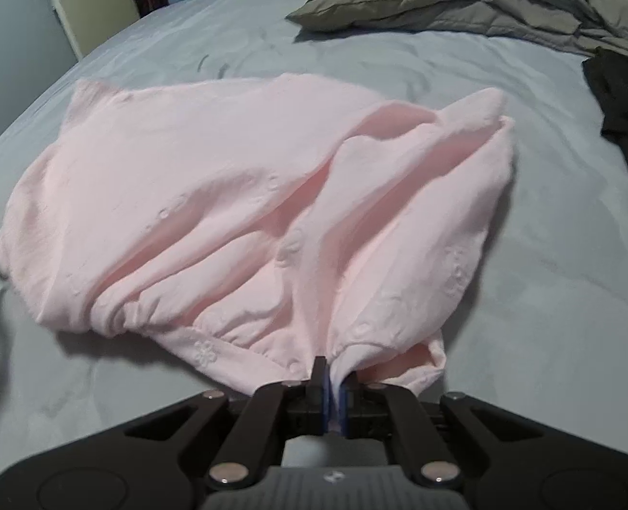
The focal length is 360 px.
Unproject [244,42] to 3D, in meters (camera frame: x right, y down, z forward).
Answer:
(-0.127, -0.379, 0.550)

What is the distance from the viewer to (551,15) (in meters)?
0.444

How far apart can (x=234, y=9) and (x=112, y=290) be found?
92.8 centimetres

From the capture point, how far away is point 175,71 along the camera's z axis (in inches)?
20.25

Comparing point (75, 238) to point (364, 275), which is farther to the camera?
point (75, 238)

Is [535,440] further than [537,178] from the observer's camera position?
No

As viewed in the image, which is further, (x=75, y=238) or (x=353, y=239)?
(x=75, y=238)

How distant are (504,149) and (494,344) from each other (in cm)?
11.1

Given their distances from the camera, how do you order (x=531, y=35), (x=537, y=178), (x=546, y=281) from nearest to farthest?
(x=546, y=281) < (x=537, y=178) < (x=531, y=35)

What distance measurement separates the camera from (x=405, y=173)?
0.177m

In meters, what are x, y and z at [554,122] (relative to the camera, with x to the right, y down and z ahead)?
(0.249, -0.147, 0.300)

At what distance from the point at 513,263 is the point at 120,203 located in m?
0.254

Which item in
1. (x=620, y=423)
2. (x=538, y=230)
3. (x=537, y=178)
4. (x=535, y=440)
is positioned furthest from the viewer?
(x=537, y=178)

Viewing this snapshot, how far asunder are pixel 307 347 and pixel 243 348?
0.103 ft

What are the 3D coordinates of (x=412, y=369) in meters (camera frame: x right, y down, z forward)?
(0.039, 0.046, 0.135)

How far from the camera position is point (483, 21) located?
1.516 feet

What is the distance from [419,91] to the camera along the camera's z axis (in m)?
0.360

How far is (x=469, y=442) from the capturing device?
0.209 ft

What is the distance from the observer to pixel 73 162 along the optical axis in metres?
0.258

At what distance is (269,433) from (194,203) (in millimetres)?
145

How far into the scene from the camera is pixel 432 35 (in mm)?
479

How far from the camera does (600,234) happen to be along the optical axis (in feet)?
0.674

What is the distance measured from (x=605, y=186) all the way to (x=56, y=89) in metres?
1.223
